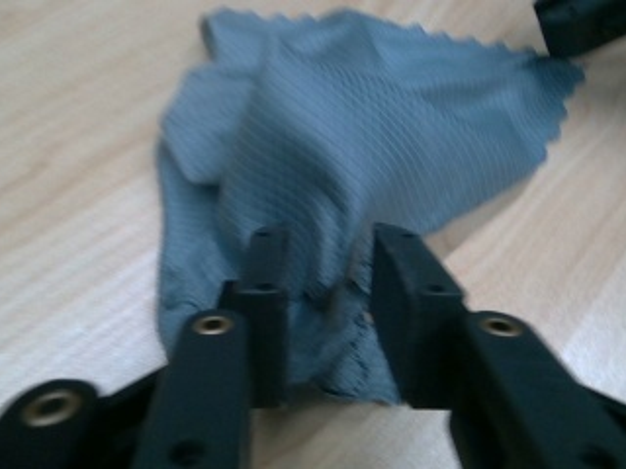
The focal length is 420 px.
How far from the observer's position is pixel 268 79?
102mm

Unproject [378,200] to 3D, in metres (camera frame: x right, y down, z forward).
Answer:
(0.018, -0.009, 0.118)

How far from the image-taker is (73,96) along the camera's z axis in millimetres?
172

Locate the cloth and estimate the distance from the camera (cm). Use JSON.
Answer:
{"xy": [345, 167], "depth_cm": 10.6}

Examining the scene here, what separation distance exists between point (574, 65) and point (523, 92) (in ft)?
0.11

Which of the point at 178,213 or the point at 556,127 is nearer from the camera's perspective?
the point at 178,213

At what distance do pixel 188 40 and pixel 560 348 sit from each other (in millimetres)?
194

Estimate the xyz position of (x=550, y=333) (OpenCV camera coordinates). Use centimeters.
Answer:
(7.4, 3.1, 13.6)

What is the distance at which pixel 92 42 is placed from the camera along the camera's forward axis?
0.19 meters

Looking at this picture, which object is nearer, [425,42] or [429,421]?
[429,421]

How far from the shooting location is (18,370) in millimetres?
118

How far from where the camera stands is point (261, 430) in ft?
0.38

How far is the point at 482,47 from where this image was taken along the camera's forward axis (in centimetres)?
20.2

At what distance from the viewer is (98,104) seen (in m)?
0.17

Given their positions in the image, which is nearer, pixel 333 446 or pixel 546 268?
pixel 333 446

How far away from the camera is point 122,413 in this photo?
0.197ft

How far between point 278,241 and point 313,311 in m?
0.03
